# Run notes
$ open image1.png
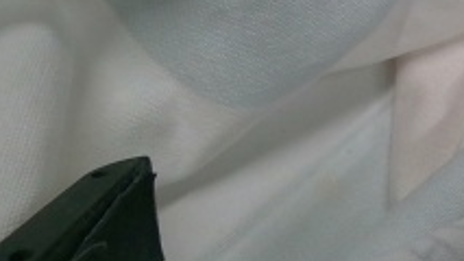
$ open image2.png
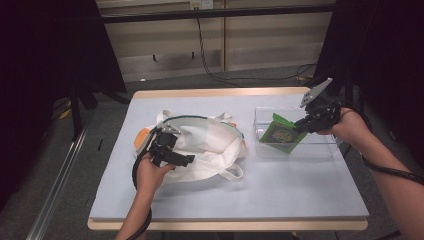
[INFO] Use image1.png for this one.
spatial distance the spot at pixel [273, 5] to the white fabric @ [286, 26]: 0.7 centimetres
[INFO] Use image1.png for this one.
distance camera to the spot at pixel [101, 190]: 8.5 centimetres
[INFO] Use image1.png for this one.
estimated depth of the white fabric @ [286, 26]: 13.6 centimetres
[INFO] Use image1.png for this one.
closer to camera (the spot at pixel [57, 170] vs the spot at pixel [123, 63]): the spot at pixel [57, 170]
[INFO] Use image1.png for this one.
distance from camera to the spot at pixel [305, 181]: 16.0 centimetres
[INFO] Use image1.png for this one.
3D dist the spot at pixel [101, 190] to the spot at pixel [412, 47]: 11.8 centimetres
